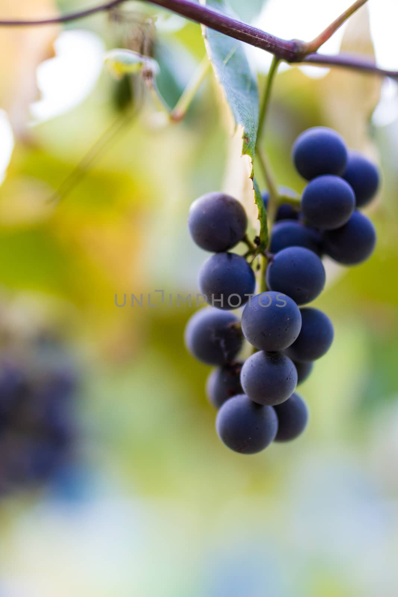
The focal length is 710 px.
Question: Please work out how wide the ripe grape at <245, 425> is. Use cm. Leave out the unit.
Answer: 1.5

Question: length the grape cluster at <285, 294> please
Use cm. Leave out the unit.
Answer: 8.3

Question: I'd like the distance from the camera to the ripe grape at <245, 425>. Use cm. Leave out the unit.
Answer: 17.0

